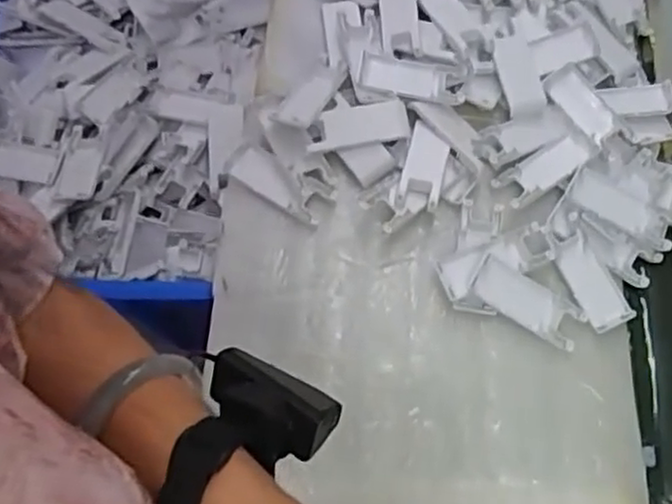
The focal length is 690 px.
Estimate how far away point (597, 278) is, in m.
0.616
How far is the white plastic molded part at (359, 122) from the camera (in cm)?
65.0
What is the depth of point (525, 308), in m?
0.598
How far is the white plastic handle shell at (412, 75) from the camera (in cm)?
67.6
